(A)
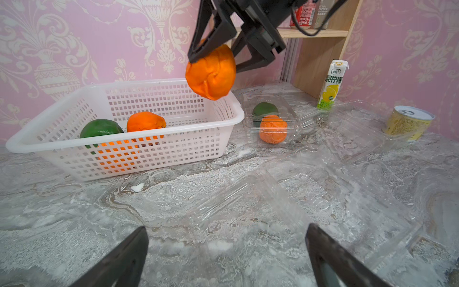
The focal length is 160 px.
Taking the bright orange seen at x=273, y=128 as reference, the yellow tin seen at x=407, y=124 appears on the right side in the photo.
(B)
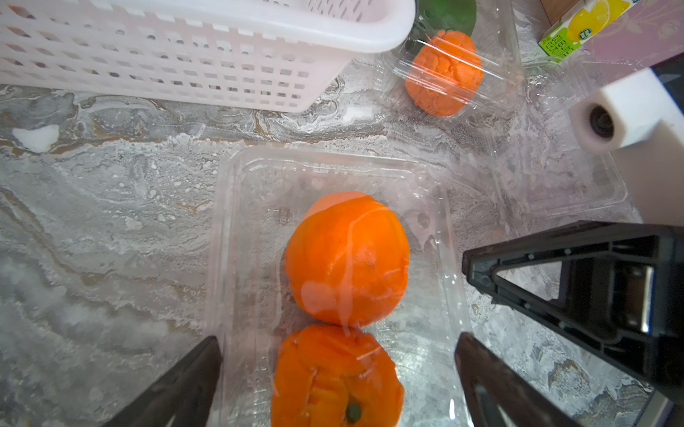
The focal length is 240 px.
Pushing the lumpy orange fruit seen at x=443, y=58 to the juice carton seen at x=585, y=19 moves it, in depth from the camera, farther
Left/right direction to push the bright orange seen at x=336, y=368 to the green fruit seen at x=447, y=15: right.
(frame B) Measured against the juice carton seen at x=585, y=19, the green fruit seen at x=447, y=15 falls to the left in the image.
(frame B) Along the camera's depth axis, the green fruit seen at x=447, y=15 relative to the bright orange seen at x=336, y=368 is farther.
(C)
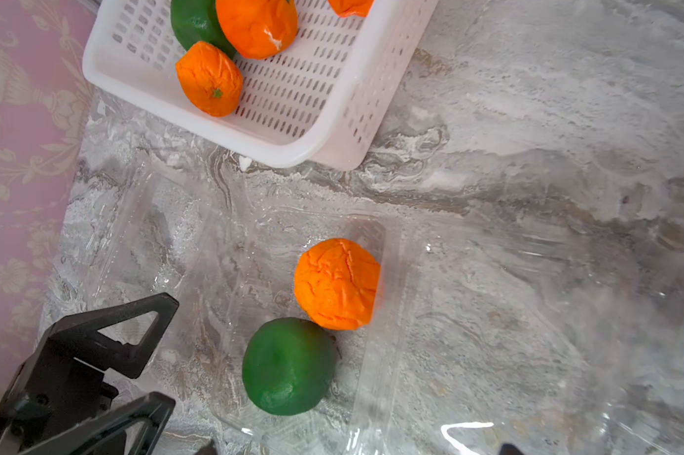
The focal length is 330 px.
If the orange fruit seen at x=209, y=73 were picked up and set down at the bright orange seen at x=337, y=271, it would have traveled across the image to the right.
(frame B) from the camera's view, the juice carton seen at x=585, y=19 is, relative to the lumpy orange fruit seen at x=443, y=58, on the right.
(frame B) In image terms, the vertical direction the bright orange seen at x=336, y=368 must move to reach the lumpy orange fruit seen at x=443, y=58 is up.
